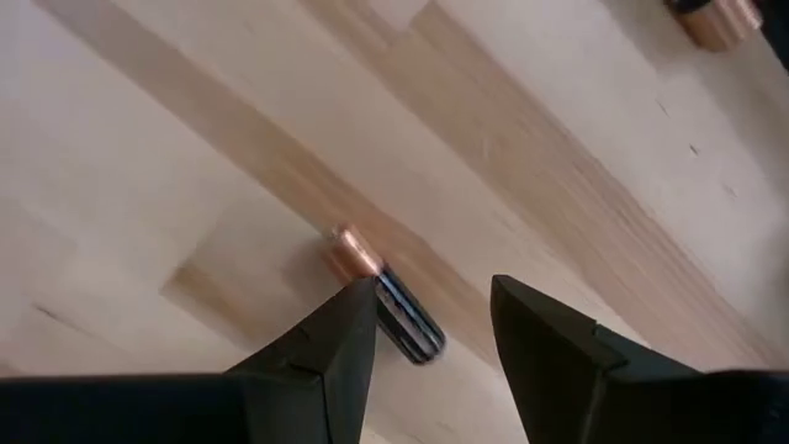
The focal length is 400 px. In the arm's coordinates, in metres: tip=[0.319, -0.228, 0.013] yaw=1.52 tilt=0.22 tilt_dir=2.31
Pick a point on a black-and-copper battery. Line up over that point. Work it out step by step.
Black-and-copper battery: at (407, 322)
Where the gripper would land: (427, 270)
Gap right in the picture ≈ -0.007 m
Gap up in the picture ≈ -0.012 m
Picture right, in the arm's axes = (cos(yaw), sin(yaw)) = (cos(1.52), sin(1.52)) = (0.051, 0.999)
Picture up, in the arm's axes = (-sin(yaw), cos(yaw)) = (-0.999, 0.051)
Move = gap right * picture right + gap up * picture up = -0.007 * (0.051, 0.999) + (-0.012) * (-0.999, 0.051) = (0.012, -0.008) m
Target = tip + move = (0.319, -0.228) + (0.012, -0.008) = (0.331, -0.236) m
Distance to move = sqrt(0.012^2 + (-0.008)^2) = 0.014 m
Lined up already (within 0.02 m)? 0.014 < 0.02, so yes
